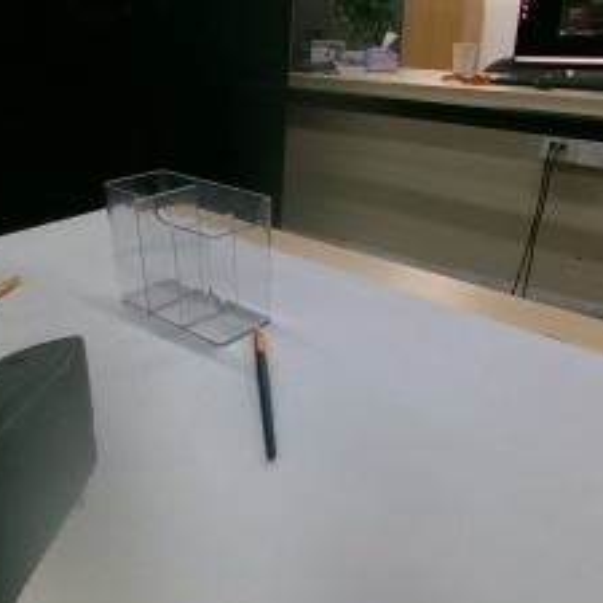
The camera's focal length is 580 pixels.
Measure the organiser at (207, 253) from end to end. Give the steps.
True span ≈ 12.6 cm
Edge pixels: (187, 175), (187, 328)
Span in pixels = 328 - 175 = 153 px
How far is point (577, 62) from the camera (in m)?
1.637
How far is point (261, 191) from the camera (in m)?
1.523
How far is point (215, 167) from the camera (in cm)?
138.2
